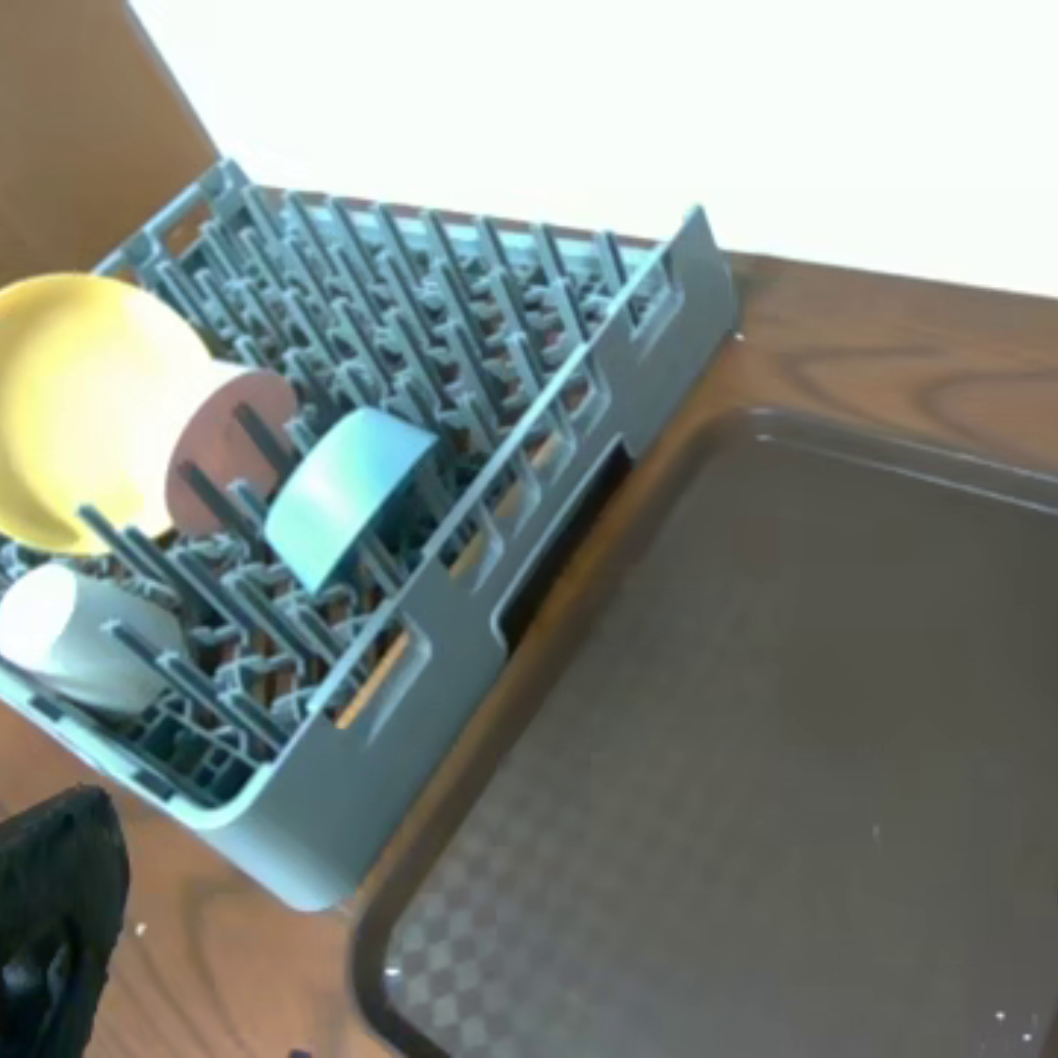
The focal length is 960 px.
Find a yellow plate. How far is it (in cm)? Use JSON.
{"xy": [72, 354], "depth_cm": 63.3}
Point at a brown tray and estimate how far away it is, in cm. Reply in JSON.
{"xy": [894, 650], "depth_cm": 48.6}
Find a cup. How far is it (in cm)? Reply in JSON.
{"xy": [57, 603], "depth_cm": 53.0}
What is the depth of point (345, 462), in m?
0.512
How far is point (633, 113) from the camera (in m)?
0.681
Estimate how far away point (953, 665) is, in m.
0.471
